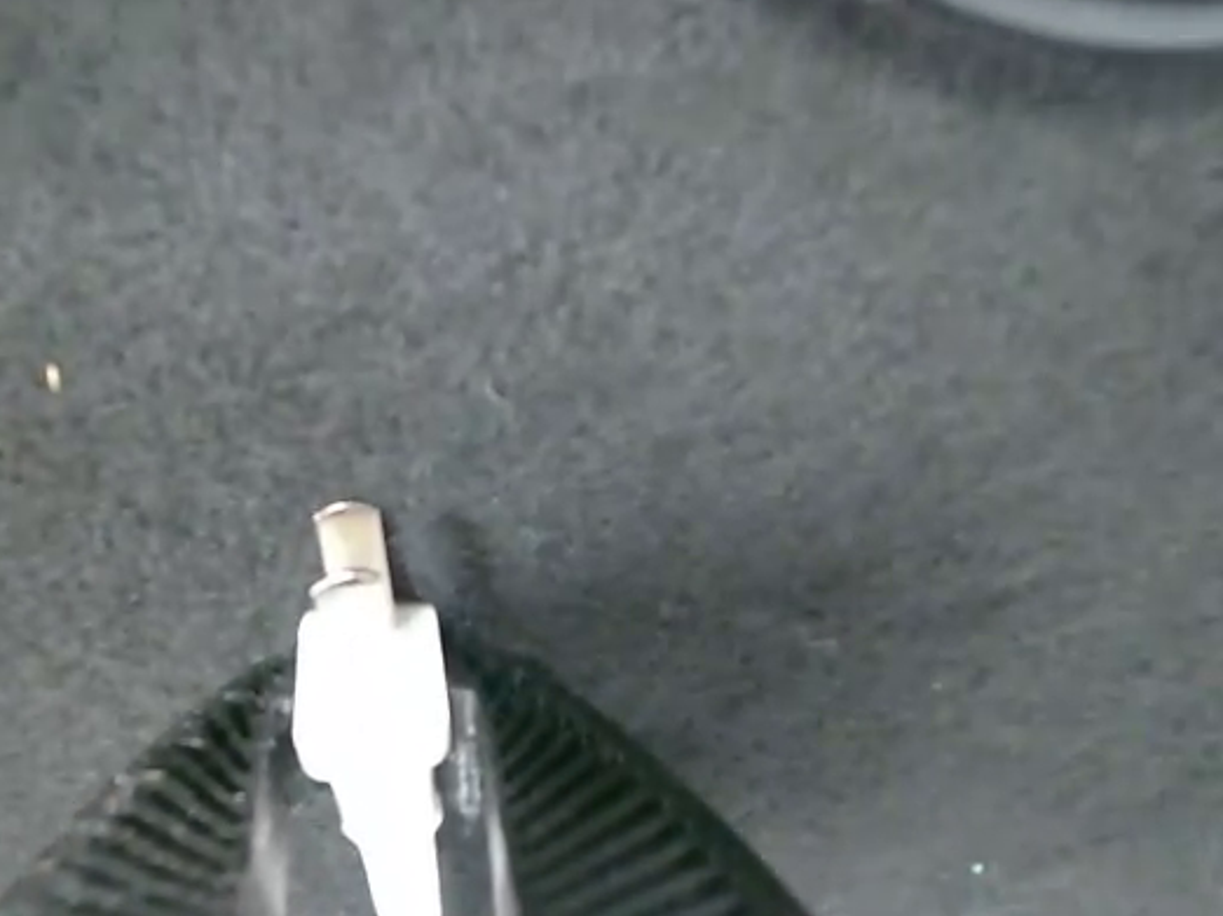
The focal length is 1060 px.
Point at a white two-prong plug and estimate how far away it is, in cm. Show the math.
Position in the image: (364, 722)
Endpoints: (291, 720), (450, 728)
Size in the image = √((450 - 291)² + (728 - 720)²) = 159 px
Actual size ≈ 1.8 cm
Distance = focal length · actual size / size in the image = 1060 · 1.8 / 159 = 12.0 cm
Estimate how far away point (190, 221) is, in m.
0.114
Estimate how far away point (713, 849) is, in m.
0.093
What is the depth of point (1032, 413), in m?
0.122
